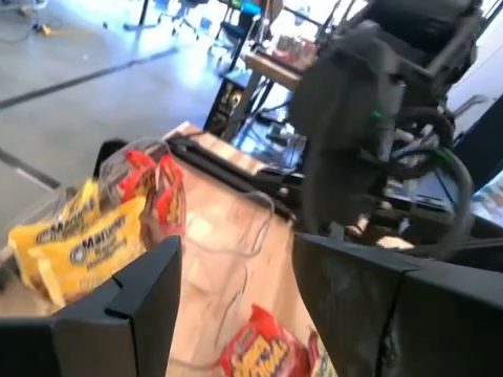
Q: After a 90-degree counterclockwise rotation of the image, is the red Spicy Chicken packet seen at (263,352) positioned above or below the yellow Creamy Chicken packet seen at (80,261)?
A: above
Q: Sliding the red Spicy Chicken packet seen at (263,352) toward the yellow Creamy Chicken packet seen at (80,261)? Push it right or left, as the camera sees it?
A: left
